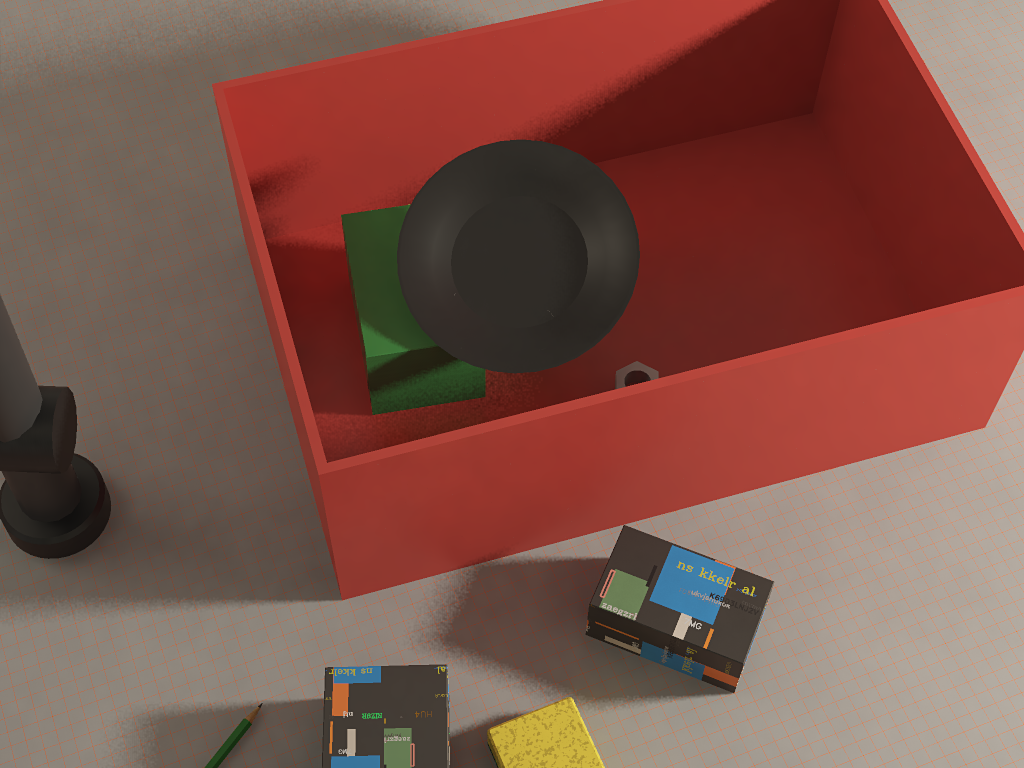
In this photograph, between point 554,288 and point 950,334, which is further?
point 554,288

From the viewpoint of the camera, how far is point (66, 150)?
5.425ft

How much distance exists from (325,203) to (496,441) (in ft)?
1.41

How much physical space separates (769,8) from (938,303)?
31.6cm

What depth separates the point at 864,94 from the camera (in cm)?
154.9

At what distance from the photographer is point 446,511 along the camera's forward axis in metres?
1.31

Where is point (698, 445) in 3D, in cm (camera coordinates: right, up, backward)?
(15.3, -5.1, -135.0)

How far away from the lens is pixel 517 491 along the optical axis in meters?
1.32

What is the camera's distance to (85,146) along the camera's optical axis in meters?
1.66

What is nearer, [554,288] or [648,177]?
[554,288]

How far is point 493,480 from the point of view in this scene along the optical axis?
129.5 cm

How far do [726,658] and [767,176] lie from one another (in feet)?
1.80

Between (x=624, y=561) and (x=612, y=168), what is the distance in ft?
1.54

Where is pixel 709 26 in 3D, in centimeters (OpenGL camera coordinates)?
(18.4, 33.3, -152.6)

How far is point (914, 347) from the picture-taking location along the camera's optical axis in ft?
4.33

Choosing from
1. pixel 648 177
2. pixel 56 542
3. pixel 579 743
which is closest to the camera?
pixel 579 743

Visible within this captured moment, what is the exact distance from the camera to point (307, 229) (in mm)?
1599
